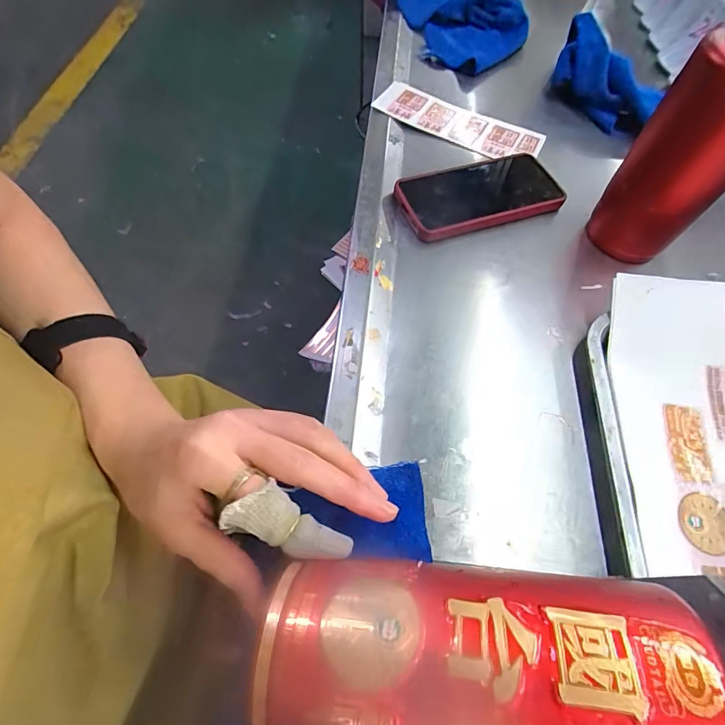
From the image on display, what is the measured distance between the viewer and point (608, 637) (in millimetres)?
151

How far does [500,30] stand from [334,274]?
436 mm

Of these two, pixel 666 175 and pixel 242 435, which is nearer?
pixel 242 435

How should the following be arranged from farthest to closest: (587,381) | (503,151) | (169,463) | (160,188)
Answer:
(160,188)
(503,151)
(587,381)
(169,463)

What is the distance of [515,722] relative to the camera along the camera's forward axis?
140 millimetres

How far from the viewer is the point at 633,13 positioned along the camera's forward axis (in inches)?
30.29

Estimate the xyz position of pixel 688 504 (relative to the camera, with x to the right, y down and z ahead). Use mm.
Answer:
(233, 102, 306)

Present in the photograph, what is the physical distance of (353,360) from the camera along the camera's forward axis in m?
0.347

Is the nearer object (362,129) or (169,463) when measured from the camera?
(169,463)

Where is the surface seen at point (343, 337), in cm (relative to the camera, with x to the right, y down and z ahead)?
(-1.5, -2.1, 35.5)

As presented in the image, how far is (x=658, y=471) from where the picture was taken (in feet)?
1.046

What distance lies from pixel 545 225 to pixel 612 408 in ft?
0.681

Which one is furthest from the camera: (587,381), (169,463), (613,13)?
(613,13)

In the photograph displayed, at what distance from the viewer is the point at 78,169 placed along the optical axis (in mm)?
1568

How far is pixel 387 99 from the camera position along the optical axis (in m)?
0.544

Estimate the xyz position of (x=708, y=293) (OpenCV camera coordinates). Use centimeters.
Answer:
(29.1, -5.8, 36.0)

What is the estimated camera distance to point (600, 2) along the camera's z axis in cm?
80.8

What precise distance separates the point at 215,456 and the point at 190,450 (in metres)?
0.013

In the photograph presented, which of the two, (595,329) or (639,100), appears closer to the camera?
(595,329)

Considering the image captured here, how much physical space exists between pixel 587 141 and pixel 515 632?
0.613 meters

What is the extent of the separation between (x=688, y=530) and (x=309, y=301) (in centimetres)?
108.0

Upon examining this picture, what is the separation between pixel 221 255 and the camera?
51.98 inches

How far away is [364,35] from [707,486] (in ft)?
6.487
